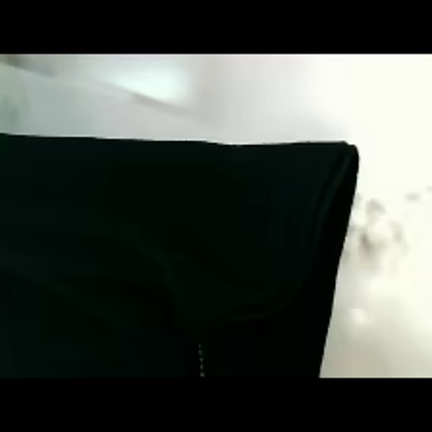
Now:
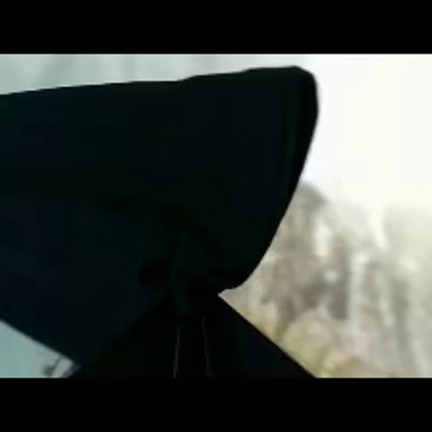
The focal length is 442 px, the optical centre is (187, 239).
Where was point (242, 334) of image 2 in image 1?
on the gripper
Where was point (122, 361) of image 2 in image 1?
on the gripper
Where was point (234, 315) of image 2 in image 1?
on the gripper
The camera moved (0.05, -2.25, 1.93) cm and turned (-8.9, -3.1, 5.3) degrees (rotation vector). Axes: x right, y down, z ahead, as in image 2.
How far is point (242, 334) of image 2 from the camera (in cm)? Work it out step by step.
Match in image 1: it moves with the camera, so can't triangulate
Depth by eye ≈ 15.3 cm
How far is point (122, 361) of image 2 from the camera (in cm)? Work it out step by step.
Match in image 1: it moves with the camera, so can't triangulate
Depth by eye ≈ 12.9 cm
